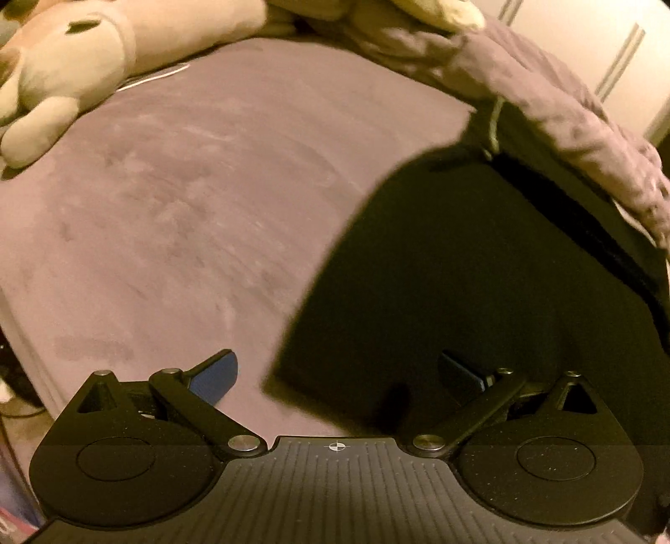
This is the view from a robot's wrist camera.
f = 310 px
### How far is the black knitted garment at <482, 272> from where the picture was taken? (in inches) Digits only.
9.3

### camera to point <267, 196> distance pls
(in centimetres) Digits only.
22.8

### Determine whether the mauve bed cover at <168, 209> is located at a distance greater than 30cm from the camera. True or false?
false

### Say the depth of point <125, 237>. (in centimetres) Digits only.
18.0

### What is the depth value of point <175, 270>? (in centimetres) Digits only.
18.0

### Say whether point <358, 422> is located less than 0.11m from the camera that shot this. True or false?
false

